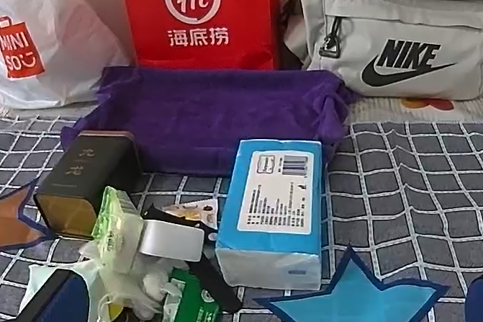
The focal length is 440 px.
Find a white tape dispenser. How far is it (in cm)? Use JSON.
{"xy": [172, 240], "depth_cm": 36.0}
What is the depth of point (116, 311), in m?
0.34
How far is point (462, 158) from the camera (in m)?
0.54
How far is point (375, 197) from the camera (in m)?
0.49
